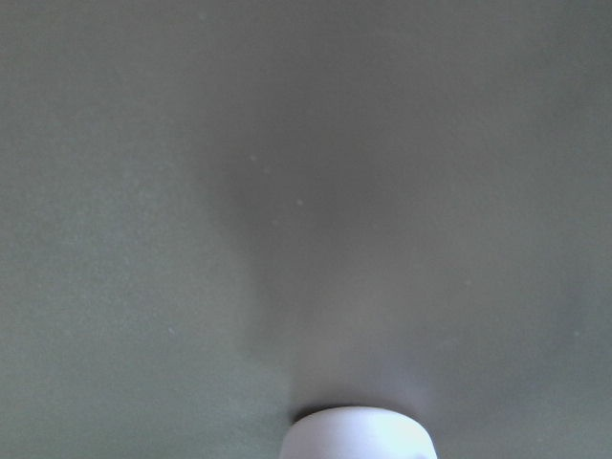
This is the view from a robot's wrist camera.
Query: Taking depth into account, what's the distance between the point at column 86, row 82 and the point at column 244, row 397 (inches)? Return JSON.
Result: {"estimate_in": 4.8}
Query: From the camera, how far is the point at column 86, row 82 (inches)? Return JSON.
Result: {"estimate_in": 3.4}
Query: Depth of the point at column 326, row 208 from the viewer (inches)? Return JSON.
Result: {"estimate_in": 4.1}
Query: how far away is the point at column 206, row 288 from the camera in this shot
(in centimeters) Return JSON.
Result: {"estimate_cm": 12.4}
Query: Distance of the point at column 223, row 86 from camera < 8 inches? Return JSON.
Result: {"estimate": true}
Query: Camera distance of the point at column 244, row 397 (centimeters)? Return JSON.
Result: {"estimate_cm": 16.5}
